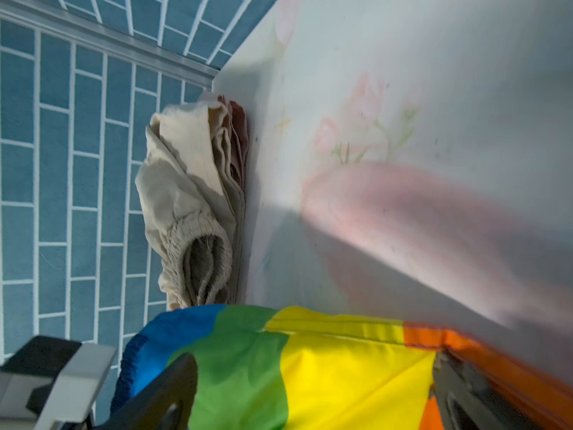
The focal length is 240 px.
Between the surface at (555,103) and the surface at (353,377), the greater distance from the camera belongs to the surface at (353,377).
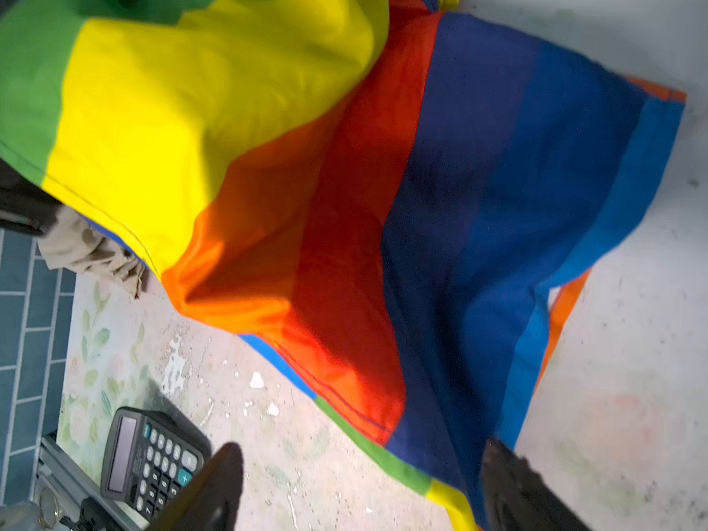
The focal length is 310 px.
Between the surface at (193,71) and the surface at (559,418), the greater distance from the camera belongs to the surface at (559,418).
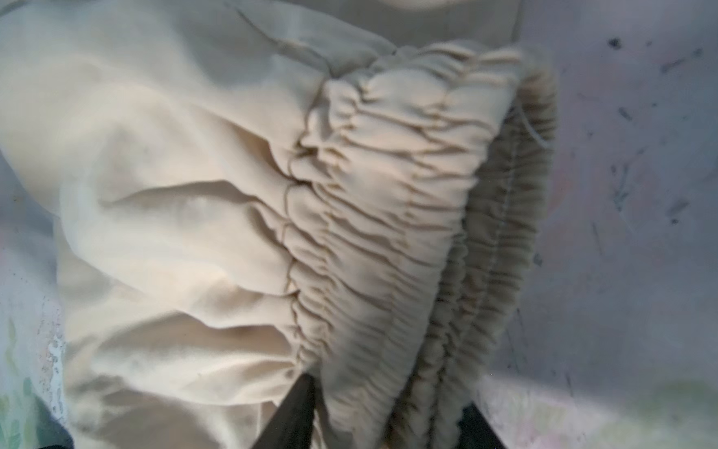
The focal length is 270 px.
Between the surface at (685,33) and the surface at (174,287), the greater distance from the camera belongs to the surface at (174,287).
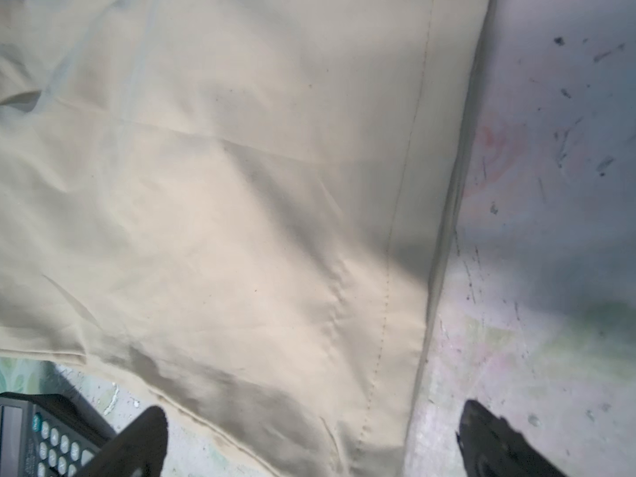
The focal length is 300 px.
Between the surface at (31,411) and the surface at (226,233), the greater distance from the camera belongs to the surface at (31,411).
